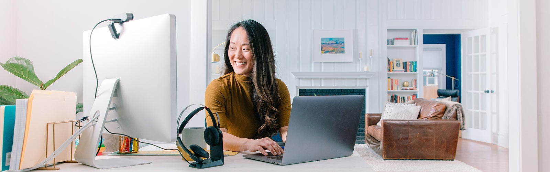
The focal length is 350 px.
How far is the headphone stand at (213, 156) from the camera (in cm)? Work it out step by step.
Opposite edges: (189, 164), (224, 164)
Real size ~ 10.1 cm
Size in pixels = 224 - 189 = 35 px
Distance = focal length * real size / size in pixels = 350 * 10.1 / 35 = 101.0 cm
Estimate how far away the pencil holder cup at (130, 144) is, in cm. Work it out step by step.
Opposite edges: (118, 145), (139, 145)
Real size ~ 7.4 cm
Size in pixels = 139 - 118 = 21 px
Distance = focal length * real size / size in pixels = 350 * 7.4 / 21 = 123.3 cm
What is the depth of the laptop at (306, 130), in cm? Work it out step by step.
Opposite edges: (243, 155), (353, 153)
Real size ~ 34.7 cm
Size in pixels = sqrt((353 - 243)**2 + (155 - 153)**2) = 110 px
Distance = focal length * real size / size in pixels = 350 * 34.7 / 110 = 110.4 cm
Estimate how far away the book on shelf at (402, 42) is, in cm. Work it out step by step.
Opposite edges: (393, 41), (410, 41)
Real size ~ 29.0 cm
Size in pixels = 410 - 393 = 17 px
Distance = focal length * real size / size in pixels = 350 * 29.0 / 17 = 597.1 cm
